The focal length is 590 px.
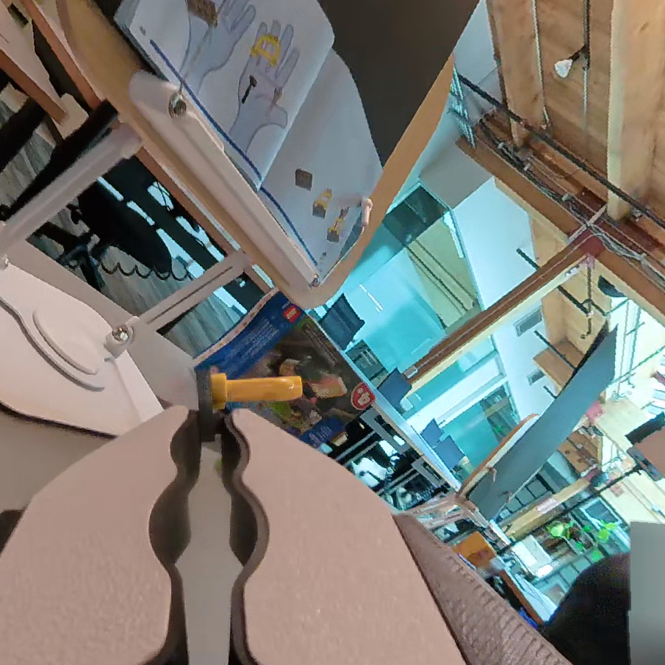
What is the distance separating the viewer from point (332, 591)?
76 mm

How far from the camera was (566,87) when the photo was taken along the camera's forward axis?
19.394 ft

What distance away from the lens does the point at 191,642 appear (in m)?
0.29

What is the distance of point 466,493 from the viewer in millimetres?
1224

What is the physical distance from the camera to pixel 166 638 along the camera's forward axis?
64 mm

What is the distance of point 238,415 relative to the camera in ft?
0.39

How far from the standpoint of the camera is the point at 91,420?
36.8 centimetres

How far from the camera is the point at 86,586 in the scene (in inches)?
2.74

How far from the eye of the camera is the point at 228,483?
11.7 cm
